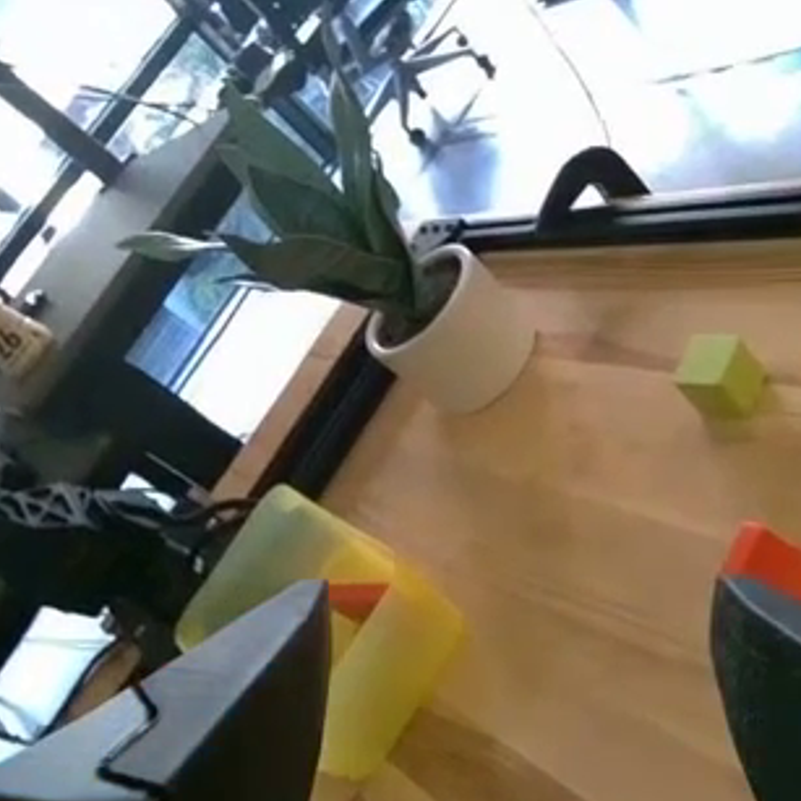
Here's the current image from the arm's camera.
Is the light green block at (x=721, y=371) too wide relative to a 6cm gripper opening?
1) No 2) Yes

1) No

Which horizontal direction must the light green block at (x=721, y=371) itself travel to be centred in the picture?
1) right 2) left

2) left

